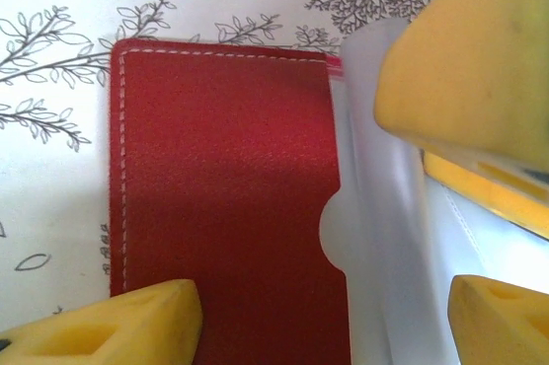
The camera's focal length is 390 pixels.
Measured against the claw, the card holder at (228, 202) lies left.
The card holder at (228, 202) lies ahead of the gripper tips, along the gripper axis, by 1.6 centimeters.
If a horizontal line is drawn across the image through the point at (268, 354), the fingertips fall above it.
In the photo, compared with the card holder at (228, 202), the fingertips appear lower.
